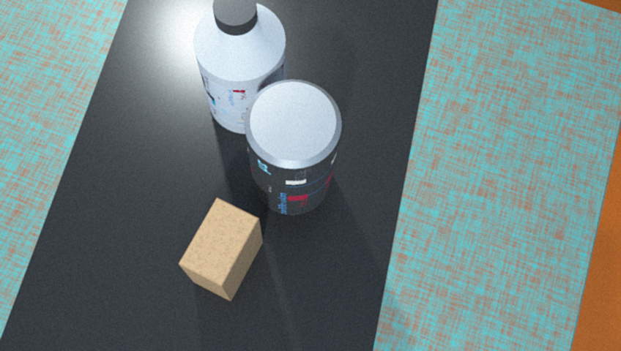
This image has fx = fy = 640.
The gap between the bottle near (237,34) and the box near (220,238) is 8.2 cm.
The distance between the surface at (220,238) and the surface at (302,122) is 10.0 cm.
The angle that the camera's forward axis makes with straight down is 19 degrees.
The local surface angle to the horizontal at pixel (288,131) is 0 degrees.
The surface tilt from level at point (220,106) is 90 degrees.
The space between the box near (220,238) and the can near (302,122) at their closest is 2.7 cm.
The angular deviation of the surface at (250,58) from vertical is 37 degrees.
